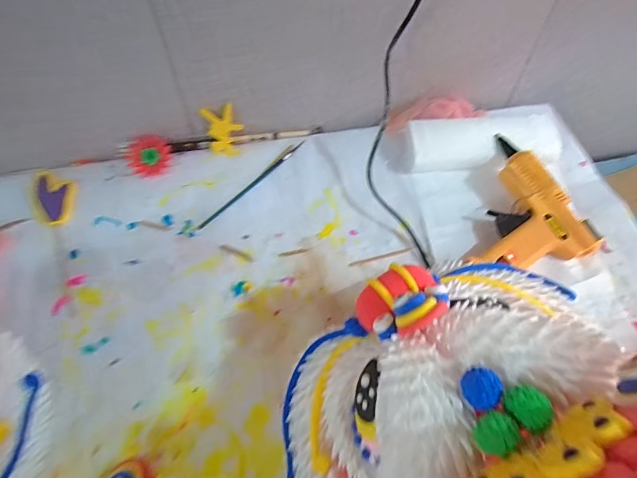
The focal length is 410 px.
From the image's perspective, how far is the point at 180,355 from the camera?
36.2 centimetres

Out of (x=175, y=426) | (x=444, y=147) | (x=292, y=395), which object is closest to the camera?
(x=292, y=395)

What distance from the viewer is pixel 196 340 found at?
0.369 meters

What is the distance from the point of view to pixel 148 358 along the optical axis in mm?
358

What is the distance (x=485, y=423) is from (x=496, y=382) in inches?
0.82

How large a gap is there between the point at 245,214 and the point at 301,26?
0.195 meters

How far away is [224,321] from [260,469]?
0.414 feet

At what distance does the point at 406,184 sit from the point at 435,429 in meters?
0.306

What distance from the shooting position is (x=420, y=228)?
1.402 ft

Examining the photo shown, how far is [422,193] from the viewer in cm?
45.0

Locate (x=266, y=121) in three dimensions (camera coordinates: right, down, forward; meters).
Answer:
(-0.061, -0.136, 0.478)

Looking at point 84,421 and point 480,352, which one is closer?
point 480,352

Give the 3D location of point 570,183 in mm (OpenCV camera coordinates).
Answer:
(275, -61, 450)

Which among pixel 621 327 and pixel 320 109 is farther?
pixel 320 109

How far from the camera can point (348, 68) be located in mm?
441

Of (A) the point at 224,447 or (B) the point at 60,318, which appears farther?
(B) the point at 60,318

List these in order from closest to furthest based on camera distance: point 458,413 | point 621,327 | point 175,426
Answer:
point 458,413 → point 175,426 → point 621,327

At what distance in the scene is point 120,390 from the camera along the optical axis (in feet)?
1.124

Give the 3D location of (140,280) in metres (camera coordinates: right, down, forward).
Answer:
(-0.171, 0.040, 0.399)

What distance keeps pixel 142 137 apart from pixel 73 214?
0.111m

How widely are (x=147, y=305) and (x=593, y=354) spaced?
346 millimetres

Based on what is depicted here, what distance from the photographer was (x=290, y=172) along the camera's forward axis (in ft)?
1.534

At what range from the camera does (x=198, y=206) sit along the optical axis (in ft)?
1.465
